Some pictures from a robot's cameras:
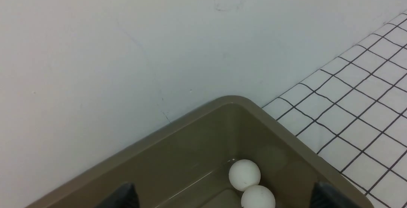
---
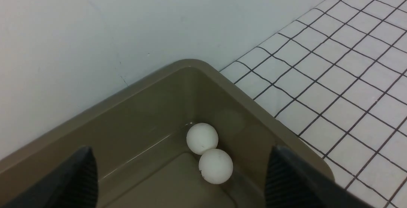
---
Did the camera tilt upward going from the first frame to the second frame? no
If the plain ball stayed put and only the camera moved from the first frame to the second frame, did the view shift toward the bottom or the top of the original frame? the bottom
